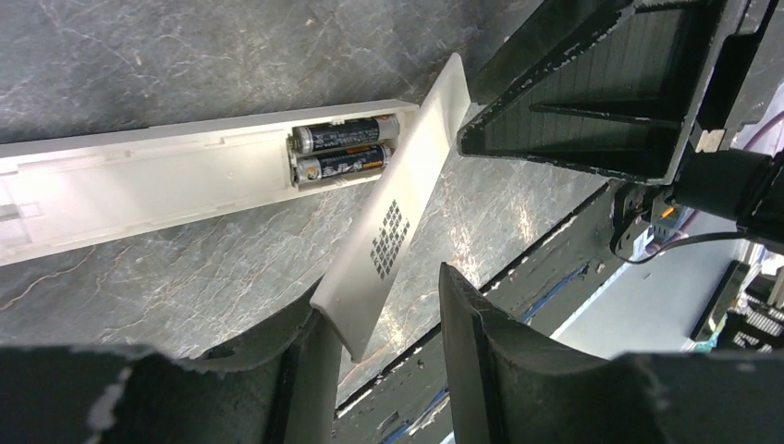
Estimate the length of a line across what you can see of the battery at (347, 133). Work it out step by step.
True size ≈ 4.5 cm
Edge pixels: (291, 141), (399, 127)
Apparent size = √((399 − 291)² + (141 − 127)²) = 109 px
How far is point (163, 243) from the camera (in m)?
0.15
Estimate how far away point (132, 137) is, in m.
0.12
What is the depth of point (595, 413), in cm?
4.0
